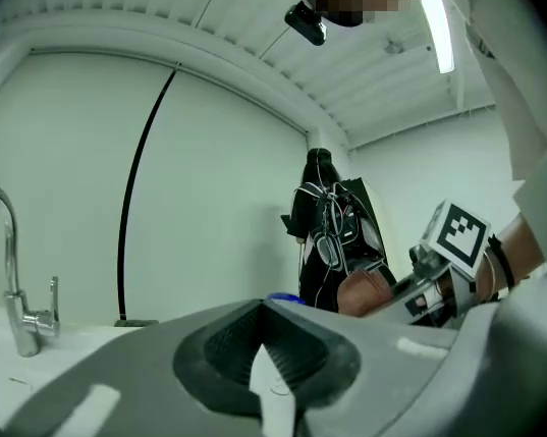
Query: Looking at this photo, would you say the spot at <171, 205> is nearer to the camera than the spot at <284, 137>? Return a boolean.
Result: true
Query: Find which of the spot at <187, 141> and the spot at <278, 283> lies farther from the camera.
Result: Probably the spot at <278, 283>.
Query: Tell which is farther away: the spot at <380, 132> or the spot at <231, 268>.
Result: The spot at <380, 132> is the more distant one.
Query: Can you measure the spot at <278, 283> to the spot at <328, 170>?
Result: They're about 39.6 in apart.
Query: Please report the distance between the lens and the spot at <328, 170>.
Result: I'd estimate 39.2 in.
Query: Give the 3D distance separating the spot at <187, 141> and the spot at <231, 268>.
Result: Close to 38.5 in.
